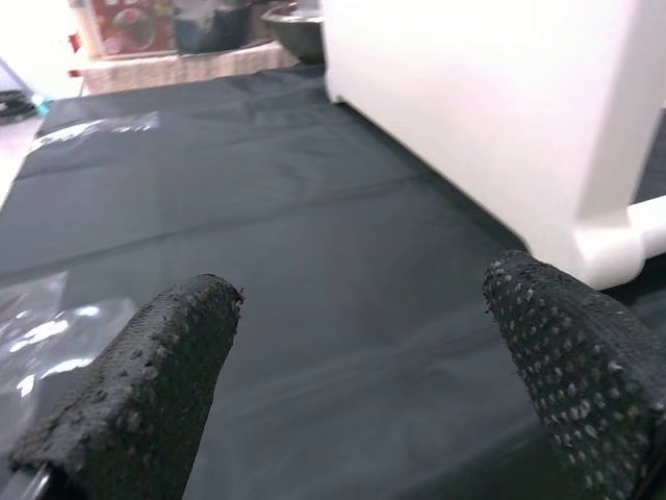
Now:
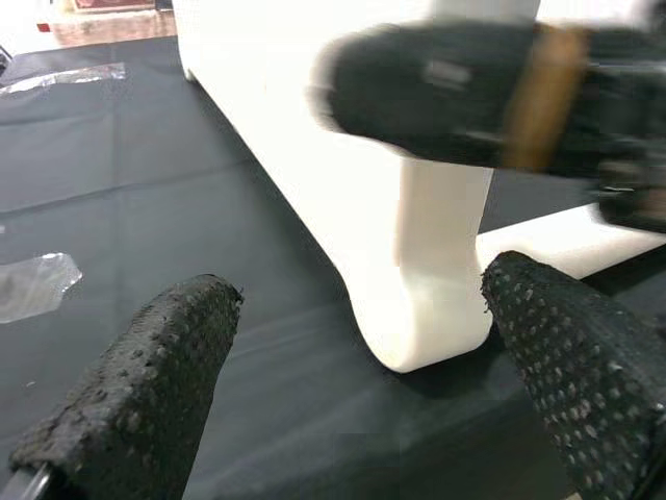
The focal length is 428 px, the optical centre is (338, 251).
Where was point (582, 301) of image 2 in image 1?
on the gripper
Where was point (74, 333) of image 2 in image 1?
hidden
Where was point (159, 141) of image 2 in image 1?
[199, 187]
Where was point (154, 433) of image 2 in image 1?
on the gripper
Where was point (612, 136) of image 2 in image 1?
out of view
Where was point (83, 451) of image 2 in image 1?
on the gripper
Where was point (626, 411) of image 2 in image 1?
on the gripper
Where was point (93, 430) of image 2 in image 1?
on the gripper
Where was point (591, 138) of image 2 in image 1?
moved
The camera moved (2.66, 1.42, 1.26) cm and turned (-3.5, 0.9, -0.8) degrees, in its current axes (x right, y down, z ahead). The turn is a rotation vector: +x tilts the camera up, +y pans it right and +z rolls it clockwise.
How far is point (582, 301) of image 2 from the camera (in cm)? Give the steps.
In image 1: it moves with the camera, so can't triangulate
Depth by eye ≈ 7.5 cm
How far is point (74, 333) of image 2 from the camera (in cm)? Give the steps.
In image 1: hidden, so can't triangulate
Depth by eye ≈ 22.4 cm
